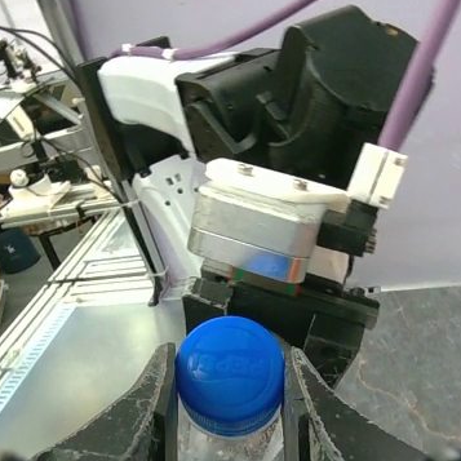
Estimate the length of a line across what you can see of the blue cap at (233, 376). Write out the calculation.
Actual size ≈ 2.7 cm
Endpoints: (176, 376), (283, 376)
Size in pixels = 283 - 176 = 107 px
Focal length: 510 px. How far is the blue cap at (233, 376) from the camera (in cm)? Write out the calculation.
Distance = focal length * actual size / size in pixels = 510 * 2.7 / 107 = 12.9 cm
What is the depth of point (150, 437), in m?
0.088
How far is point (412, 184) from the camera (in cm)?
74.1
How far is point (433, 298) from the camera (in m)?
0.732
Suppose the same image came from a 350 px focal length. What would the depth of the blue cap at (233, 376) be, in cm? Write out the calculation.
Distance = focal length * actual size / size in pixels = 350 * 2.7 / 107 = 8.8 cm
